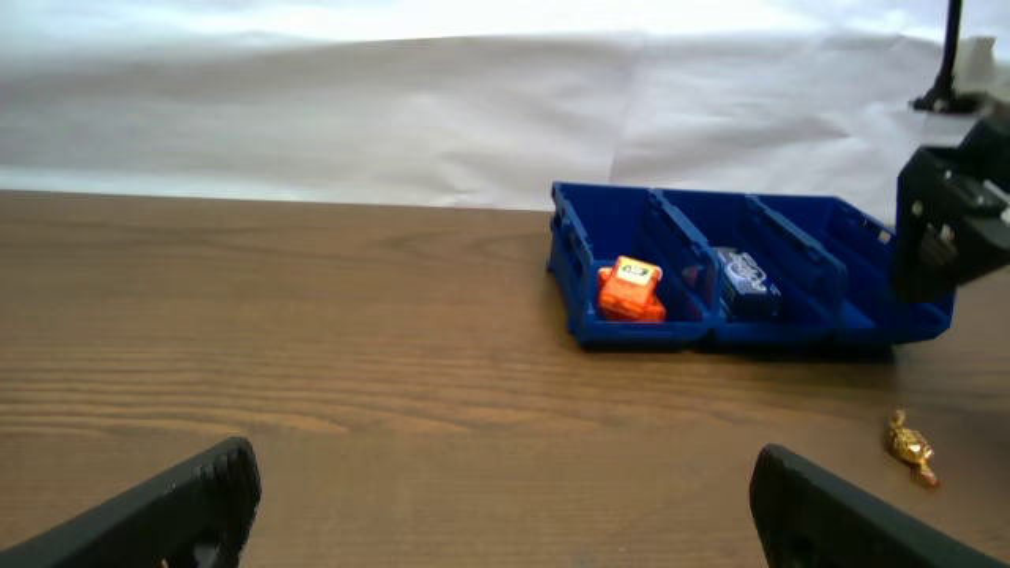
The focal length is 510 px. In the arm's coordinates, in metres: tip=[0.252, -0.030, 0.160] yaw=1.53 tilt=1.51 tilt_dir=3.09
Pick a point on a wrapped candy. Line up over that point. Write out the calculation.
Wrapped candy: pixel (911, 447)
Where the gripper would land: below the image
Error right in the image ≈ 0.271 m
Error up in the image ≈ 0.177 m
Image right, in the arm's axes = (cos(yaw), sin(yaw)) = (cos(1.53), sin(1.53)) = (0.041, 0.999)
Image up, in the arm's axes = (-sin(yaw), cos(yaw)) = (-0.999, 0.041)
Move = error right × image right + error up × image up = 0.271 × (0.041, 0.999) + 0.177 × (-0.999, 0.041) = (-0.166, 0.278) m
Target = tip + move = (0.252, -0.030) + (-0.166, 0.278) = (0.086, 0.248) m
Length of the move = √((-0.166)² + 0.278²) = 0.324 m
Lined up before moving (within 0.02 m)? 0.324 ≥ 0.02, so no
